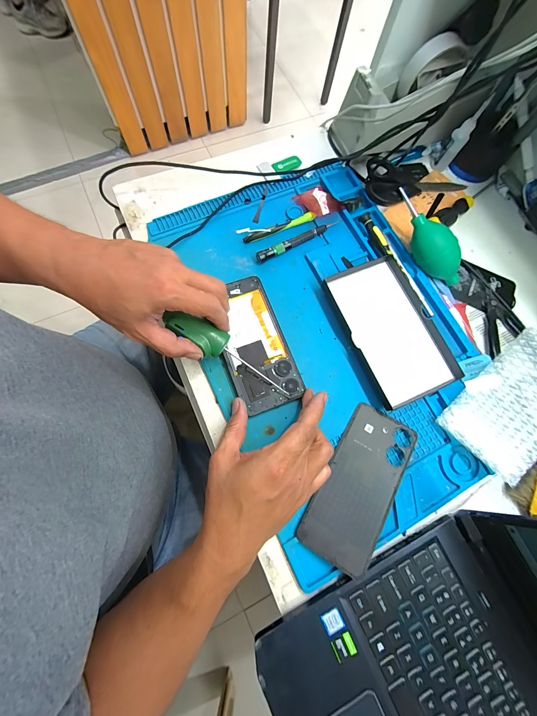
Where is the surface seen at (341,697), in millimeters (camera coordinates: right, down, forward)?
(65, 302, 258)

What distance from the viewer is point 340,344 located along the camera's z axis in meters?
0.36

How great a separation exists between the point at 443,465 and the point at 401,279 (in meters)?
0.23

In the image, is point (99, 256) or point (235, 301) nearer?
point (99, 256)

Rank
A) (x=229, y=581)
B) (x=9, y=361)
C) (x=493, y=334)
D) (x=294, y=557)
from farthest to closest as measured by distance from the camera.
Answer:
(x=493, y=334) > (x=294, y=557) > (x=229, y=581) > (x=9, y=361)

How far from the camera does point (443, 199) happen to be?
43.0cm

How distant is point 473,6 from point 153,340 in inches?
22.94

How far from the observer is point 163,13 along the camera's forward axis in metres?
1.00

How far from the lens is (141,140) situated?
1.38 meters

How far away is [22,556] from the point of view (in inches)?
6.99

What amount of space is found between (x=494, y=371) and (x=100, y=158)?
5.783 feet

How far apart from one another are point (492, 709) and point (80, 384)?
49.2 centimetres

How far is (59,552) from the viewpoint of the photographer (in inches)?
7.82

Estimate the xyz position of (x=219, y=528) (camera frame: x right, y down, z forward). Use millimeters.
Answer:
(-43, 148, 247)

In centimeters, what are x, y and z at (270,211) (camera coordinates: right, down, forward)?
(0.2, -21.4, 39.9)

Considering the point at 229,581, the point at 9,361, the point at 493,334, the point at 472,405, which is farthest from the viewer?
the point at 493,334

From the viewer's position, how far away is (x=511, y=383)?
331mm

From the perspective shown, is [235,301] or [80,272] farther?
[235,301]

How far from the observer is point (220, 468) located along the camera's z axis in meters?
0.26

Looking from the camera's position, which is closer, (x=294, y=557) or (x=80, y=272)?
(x=80, y=272)

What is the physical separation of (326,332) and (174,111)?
153.0 centimetres

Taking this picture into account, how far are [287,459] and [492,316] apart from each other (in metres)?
0.35

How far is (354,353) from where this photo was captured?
1.176 ft
